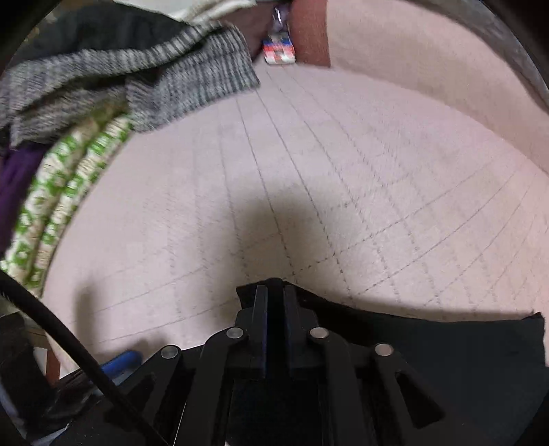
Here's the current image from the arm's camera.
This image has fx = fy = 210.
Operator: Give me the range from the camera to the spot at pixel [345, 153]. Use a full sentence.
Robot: From where the picture was taken, the spot at pixel [345, 153] is about 21.2 centimeters away.
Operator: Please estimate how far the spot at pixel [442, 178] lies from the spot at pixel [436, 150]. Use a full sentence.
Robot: The segment joining the spot at pixel [442, 178] and the spot at pixel [436, 150] has a length of 4.9 centimeters.
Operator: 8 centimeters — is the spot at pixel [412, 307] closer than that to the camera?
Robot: Nope
